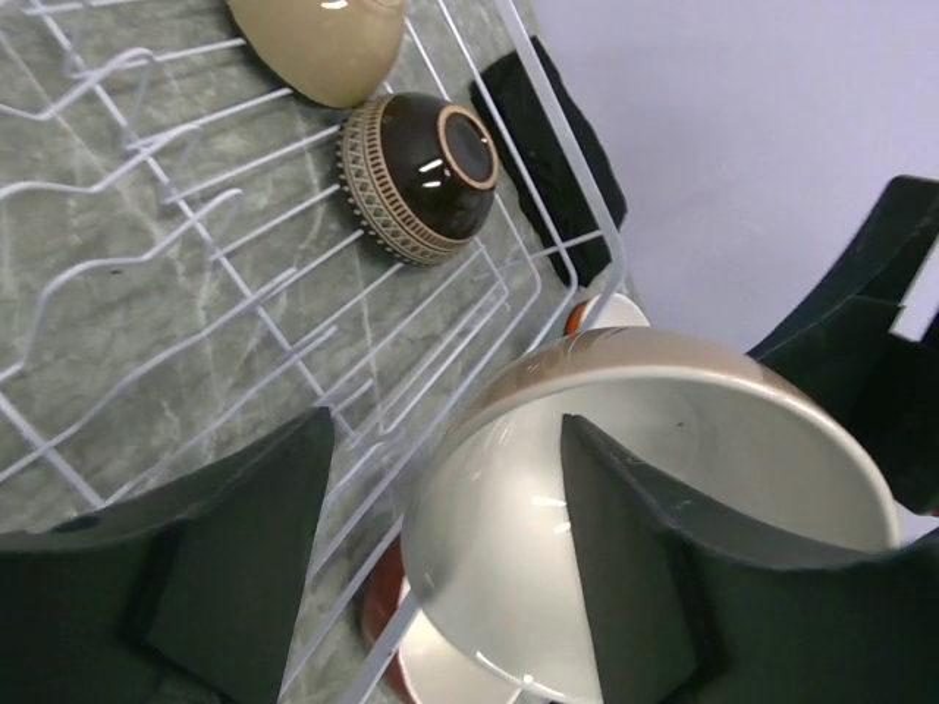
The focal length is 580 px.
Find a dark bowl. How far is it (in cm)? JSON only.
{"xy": [418, 162], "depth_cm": 32.1}
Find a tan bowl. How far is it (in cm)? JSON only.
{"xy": [333, 50], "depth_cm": 32.5}
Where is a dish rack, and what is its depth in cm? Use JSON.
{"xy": [194, 292], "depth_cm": 29.0}
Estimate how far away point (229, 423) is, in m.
0.292
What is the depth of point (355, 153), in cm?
32.8
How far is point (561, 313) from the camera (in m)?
0.549
